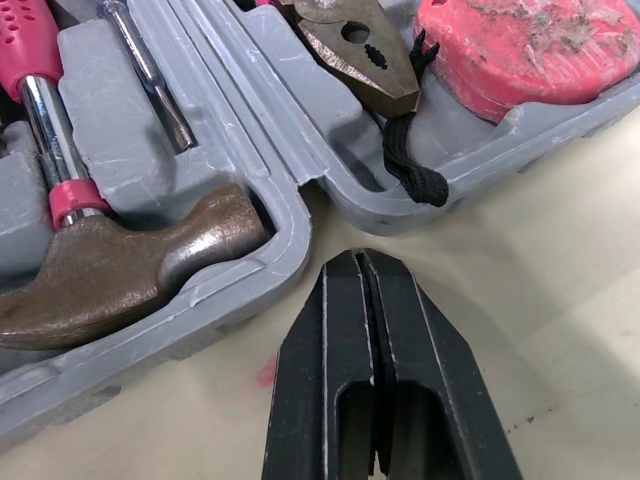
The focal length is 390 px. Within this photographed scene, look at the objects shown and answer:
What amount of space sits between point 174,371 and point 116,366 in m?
0.019

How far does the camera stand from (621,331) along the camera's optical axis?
0.305 feet

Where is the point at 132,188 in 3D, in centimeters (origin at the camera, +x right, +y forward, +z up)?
(-4.5, 9.4, 1.3)

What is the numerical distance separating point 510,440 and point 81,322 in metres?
0.094

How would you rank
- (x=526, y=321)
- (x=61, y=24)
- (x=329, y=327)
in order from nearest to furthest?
1. (x=329, y=327)
2. (x=526, y=321)
3. (x=61, y=24)

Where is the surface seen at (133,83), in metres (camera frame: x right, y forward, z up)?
(-0.052, 0.107, 0.044)

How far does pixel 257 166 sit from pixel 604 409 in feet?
0.316

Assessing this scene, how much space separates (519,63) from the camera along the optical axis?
0.103 m

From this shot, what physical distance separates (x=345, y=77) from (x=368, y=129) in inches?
0.64

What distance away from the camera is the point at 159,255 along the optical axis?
8.5 cm

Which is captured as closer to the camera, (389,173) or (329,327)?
(329,327)

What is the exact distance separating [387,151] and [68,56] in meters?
0.093

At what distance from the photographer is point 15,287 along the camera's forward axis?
0.092m

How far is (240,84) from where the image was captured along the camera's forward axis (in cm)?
10.4

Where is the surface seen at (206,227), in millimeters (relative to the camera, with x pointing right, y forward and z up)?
(-25, 86, 3)

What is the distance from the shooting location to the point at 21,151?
10.2 cm

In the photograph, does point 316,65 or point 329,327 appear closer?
point 329,327

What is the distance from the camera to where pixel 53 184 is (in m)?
0.094

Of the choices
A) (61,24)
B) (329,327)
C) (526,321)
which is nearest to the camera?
(329,327)

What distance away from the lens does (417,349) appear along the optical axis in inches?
2.46

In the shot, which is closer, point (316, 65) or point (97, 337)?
point (97, 337)

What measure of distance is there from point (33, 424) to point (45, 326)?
0.059 feet

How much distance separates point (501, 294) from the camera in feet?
0.318
